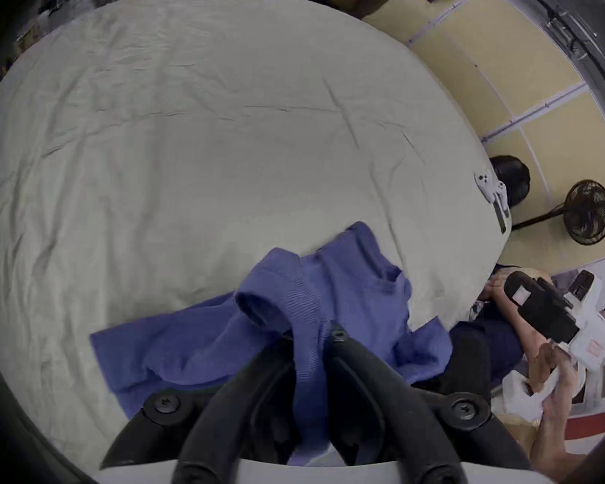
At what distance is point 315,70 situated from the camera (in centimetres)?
29.0

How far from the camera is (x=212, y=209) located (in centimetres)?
18.3

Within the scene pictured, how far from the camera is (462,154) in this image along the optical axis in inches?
18.96

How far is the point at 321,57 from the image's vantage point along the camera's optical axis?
0.310m

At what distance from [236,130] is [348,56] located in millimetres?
398

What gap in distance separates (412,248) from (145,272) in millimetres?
325

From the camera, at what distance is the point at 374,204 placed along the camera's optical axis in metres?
0.264

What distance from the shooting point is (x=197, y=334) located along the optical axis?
0.144 meters

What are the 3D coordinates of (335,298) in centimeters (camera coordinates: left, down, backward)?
(-2.6, 4.7, -16.5)

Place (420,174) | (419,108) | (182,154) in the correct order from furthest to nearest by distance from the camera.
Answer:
(419,108)
(420,174)
(182,154)

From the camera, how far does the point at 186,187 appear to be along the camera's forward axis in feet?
0.577

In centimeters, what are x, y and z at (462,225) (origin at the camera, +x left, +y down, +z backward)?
(-35.0, -3.3, -36.5)

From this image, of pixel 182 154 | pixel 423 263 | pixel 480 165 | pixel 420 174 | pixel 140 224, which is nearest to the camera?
pixel 140 224

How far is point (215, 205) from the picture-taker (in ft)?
0.606

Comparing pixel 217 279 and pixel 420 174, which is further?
pixel 420 174

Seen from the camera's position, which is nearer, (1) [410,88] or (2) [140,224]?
(2) [140,224]

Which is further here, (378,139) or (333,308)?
(378,139)

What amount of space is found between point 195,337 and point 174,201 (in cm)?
12.0

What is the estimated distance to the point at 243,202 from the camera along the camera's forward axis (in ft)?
0.643

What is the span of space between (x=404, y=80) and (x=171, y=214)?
27.14 inches

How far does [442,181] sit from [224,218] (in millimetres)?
429

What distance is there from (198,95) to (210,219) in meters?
0.167

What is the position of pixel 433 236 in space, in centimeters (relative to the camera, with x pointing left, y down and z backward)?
(-22.1, -0.7, -30.6)
